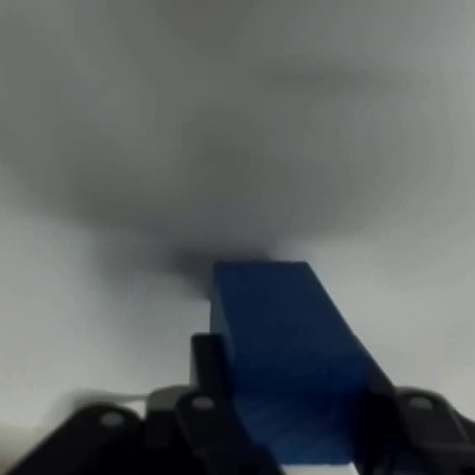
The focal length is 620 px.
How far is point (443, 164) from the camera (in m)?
0.188
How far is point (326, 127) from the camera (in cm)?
18.5
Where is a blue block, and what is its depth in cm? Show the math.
Location: (300, 361)
Edges: (227, 363), (370, 361)
Apparent span = √((370 − 227)² + (363 − 361)²) = 143 px
Physical span ≈ 3.3 cm
Depth = focal length × physical span ÷ apparent span = 620 × 3.3 ÷ 143 = 14.3 cm
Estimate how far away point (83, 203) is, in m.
0.201
